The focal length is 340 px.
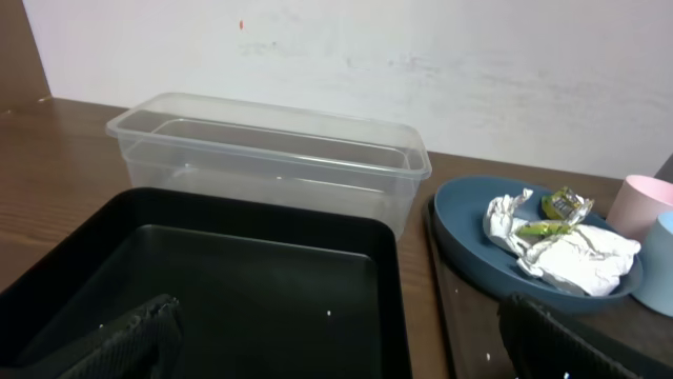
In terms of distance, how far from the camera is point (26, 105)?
0.572 m

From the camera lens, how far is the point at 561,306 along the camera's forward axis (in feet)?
0.949

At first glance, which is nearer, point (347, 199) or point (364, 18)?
point (347, 199)

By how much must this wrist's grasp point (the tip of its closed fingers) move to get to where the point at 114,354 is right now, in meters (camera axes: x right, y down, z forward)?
(-0.044, -0.001, -0.028)

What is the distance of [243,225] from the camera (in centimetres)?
35.2

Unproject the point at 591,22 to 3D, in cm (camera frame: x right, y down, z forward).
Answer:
(37.2, -24.7, 49.9)

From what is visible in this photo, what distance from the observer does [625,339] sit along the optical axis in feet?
0.997

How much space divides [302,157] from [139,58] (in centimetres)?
44.0

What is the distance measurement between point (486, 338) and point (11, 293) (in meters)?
0.353

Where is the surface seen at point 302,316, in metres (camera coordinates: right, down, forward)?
(-0.031, 0.104, 0.282)

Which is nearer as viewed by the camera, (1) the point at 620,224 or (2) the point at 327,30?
(1) the point at 620,224

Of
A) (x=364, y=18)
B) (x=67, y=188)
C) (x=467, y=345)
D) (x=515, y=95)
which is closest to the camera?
(x=467, y=345)

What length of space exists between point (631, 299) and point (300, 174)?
36.3cm

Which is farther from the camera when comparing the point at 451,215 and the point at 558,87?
the point at 558,87

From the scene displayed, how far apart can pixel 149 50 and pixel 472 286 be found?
600mm

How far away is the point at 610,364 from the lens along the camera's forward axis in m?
0.059

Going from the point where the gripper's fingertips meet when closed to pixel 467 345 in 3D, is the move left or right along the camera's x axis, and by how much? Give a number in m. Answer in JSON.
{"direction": "right", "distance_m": 0.106}

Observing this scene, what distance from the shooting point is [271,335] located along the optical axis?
263mm

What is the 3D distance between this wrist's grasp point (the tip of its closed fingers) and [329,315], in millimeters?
204

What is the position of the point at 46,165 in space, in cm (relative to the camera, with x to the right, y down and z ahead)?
(-37.1, -3.1, 42.8)

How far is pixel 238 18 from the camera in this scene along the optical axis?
0.527m

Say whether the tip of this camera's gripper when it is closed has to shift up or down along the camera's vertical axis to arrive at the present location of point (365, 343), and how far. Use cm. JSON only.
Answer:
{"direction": "down", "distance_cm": 8.7}

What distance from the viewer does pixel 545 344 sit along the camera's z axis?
7.7 cm

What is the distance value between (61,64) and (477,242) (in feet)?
2.391

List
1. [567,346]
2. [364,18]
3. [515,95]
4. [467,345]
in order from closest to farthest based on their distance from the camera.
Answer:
[567,346] → [467,345] → [364,18] → [515,95]

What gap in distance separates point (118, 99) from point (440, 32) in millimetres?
567

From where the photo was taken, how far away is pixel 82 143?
19.16 inches
